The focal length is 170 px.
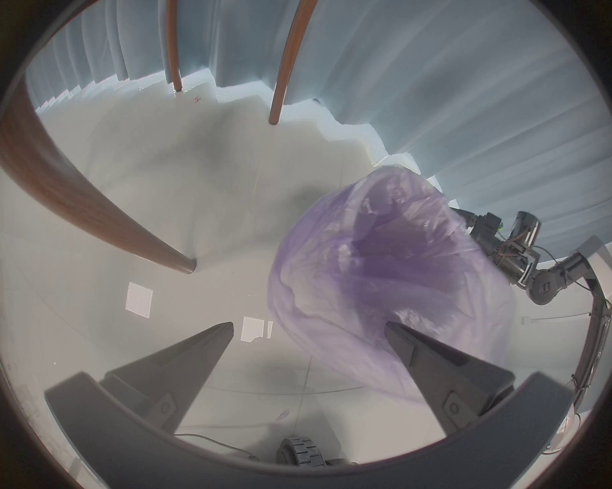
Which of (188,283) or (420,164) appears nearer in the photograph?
(188,283)

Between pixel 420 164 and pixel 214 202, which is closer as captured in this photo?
pixel 214 202

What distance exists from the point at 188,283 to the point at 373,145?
0.704m

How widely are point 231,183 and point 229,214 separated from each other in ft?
0.236

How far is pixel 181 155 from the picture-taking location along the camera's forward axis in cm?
29.8

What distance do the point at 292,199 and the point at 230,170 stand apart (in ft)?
0.527

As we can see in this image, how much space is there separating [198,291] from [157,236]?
14.1 centimetres

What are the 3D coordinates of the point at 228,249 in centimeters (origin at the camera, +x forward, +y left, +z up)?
(31.0, 15.4, -0.9)

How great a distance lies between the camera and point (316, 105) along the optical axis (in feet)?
1.531

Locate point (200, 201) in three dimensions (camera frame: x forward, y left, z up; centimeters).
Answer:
(30.4, 22.0, 9.2)

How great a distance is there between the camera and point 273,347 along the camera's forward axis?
30.6 centimetres

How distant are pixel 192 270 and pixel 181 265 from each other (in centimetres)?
5.6

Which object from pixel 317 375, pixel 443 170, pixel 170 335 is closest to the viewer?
pixel 170 335

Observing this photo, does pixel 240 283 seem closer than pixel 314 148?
Yes

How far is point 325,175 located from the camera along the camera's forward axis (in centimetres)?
42.4

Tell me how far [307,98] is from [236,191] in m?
0.381

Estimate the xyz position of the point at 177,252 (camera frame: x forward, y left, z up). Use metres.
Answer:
(0.198, 0.182, -0.010)

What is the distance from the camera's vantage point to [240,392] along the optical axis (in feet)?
0.848

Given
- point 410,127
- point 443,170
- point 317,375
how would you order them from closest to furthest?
point 317,375, point 410,127, point 443,170

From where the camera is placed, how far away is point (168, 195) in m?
0.279

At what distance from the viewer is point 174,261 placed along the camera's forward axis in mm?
189

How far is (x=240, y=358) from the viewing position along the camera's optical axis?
0.907ft

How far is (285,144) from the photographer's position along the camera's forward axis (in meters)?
0.399
